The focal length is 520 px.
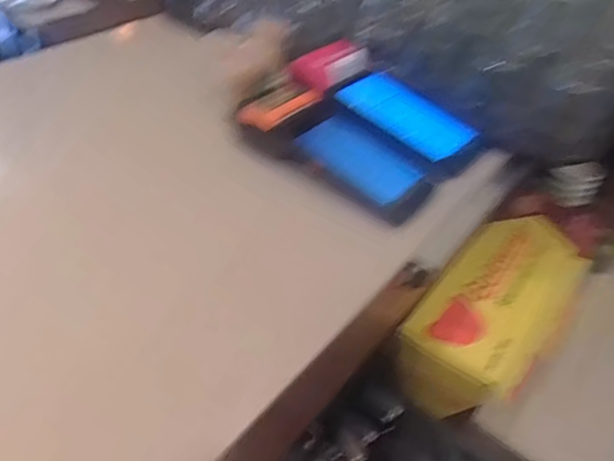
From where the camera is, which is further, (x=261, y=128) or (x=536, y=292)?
(x=536, y=292)

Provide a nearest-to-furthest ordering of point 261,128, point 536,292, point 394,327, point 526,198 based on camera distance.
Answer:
point 261,128 < point 394,327 < point 536,292 < point 526,198

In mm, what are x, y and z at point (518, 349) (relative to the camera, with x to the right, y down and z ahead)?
(227, 128, 571)

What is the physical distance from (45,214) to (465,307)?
1.723 ft

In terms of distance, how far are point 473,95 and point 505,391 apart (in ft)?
1.24

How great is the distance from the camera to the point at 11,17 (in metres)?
1.87

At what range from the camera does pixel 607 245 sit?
30.29 inches

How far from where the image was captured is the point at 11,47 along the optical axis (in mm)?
1979

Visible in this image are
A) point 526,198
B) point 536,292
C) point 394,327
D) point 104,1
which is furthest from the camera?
point 104,1

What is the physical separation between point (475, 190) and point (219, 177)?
0.29 meters

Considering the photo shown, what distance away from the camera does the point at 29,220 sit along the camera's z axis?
0.64 metres

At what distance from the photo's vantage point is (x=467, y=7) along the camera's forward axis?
1.943ft

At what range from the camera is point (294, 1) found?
28.56 inches

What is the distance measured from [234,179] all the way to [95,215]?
19.2cm

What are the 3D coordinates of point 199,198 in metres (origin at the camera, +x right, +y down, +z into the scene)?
(-0.132, -0.040, 0.633)

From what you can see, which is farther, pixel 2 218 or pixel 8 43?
pixel 8 43

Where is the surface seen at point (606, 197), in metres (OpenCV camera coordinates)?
(0.466, -0.052, 0.828)

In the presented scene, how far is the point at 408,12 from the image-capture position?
66.3 centimetres

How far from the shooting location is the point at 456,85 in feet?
2.26

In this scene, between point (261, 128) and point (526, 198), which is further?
point (526, 198)

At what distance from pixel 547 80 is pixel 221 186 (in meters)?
0.40

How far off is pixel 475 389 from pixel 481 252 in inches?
7.01

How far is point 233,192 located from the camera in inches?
24.39
